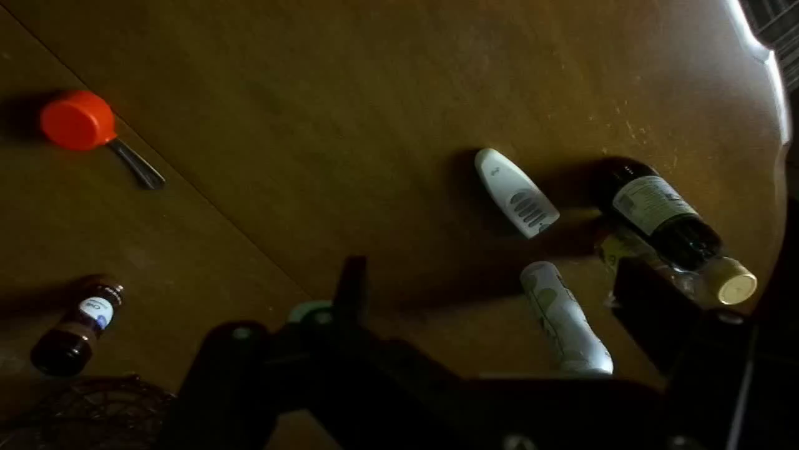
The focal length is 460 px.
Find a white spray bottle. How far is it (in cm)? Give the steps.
Pixel: (564, 319)
Edge pixels: (546, 335), (583, 312)
Size in pixels = √((583 − 546)² + (335 − 312)²) = 44 px
Real size ≈ 5.1 cm
Distance = focal length × real size / size in pixels = 460 × 5.1 / 44 = 53.3 cm
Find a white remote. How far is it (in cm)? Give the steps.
Pixel: (515, 192)
Edge pixels: (496, 204), (528, 176)
Size in pixels = √((528 − 496)² + (204 − 176)²) = 43 px
Real size ≈ 4.8 cm
Distance = focal length × real size / size in pixels = 460 × 4.8 / 43 = 51.3 cm
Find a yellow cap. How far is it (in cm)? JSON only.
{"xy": [736, 285], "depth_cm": 37.9}
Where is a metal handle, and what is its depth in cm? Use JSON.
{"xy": [138, 164], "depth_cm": 49.4}
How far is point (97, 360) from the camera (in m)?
0.614
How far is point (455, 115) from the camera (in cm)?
50.2
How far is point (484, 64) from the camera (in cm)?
47.7
